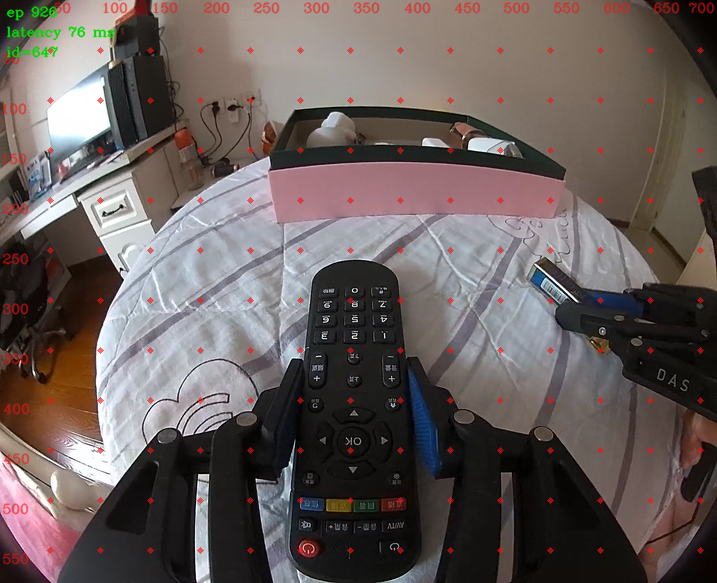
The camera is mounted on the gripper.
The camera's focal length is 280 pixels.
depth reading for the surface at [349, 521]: 65 millimeters.
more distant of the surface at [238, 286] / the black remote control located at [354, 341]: The surface at [238, 286].
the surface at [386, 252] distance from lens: 178 millimeters.
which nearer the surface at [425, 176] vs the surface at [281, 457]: The surface at [281, 457].
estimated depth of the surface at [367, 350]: 113 millimeters.
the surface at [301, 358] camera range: 123 millimeters.
